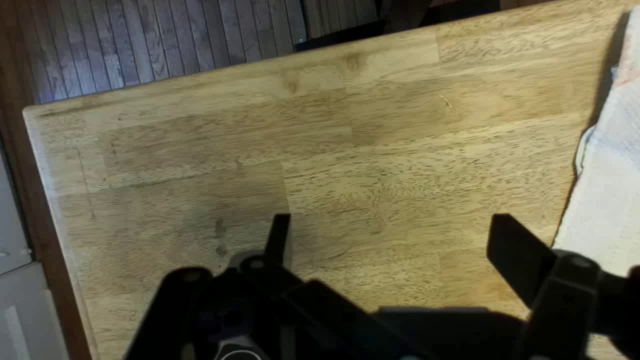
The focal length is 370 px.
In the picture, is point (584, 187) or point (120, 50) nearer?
point (584, 187)

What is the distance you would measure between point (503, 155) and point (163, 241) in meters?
0.389

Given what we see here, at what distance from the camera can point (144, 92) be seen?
40.8cm

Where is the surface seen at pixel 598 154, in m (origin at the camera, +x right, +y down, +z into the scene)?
(0.274, -0.027, 0.363)

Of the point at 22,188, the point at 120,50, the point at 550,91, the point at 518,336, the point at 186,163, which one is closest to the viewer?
the point at 518,336

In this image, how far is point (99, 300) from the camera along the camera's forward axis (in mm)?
453

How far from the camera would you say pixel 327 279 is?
41.6 centimetres

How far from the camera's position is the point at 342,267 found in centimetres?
41.2

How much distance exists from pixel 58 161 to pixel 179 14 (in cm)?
105.2

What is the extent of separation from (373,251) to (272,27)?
108.9cm

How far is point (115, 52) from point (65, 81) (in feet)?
0.753

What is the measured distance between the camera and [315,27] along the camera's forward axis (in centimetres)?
126.4

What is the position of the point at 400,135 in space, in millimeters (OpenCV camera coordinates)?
(83, -49, 384)

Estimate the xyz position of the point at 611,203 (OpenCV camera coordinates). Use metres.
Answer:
(0.290, 0.021, 0.368)

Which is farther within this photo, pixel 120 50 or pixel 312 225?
pixel 120 50

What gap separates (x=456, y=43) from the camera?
14.37 inches

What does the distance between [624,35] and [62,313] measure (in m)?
1.921

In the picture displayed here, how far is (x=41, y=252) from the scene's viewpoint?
148.7 centimetres

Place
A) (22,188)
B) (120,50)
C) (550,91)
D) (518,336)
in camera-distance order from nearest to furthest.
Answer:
(518,336) → (550,91) → (120,50) → (22,188)

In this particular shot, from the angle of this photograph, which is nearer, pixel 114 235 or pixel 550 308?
pixel 550 308

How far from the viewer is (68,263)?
44.9 centimetres

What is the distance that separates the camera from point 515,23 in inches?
14.06

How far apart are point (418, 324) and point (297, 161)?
0.318 meters
